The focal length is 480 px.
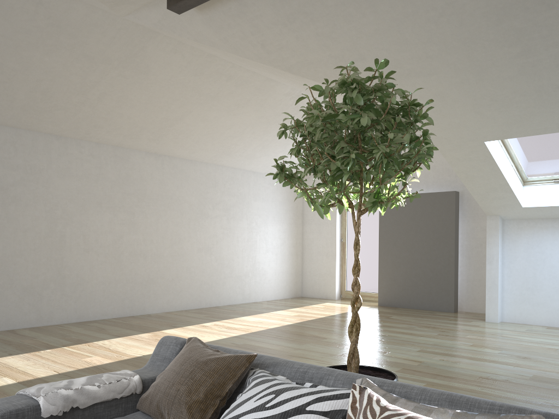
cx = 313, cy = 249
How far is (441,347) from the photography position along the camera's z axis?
5.72 m

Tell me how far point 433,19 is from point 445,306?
577cm

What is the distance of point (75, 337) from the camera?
6.13m

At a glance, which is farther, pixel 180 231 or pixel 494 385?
pixel 180 231

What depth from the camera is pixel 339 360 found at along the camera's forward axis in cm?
502

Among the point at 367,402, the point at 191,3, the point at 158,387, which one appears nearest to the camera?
the point at 367,402

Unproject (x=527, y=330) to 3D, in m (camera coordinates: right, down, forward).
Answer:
(3.09, 1.17, 6.99)

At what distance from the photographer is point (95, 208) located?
754 centimetres

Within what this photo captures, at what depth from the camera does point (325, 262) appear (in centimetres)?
1113

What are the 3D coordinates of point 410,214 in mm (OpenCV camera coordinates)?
(1905, -682, 9442)

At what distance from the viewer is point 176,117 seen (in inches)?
295

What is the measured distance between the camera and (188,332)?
258 inches

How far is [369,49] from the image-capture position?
489cm

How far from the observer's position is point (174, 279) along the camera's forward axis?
28.6ft

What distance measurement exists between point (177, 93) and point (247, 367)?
19.3 feet

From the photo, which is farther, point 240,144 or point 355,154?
point 240,144

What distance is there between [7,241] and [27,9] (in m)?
3.12

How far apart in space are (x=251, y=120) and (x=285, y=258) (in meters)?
3.74

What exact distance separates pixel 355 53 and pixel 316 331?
3.64 meters

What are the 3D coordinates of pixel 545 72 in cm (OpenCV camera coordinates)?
(222, -169, 461)

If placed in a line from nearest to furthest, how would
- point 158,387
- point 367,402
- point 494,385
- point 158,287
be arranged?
point 367,402, point 158,387, point 494,385, point 158,287

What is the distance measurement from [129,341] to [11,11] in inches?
148
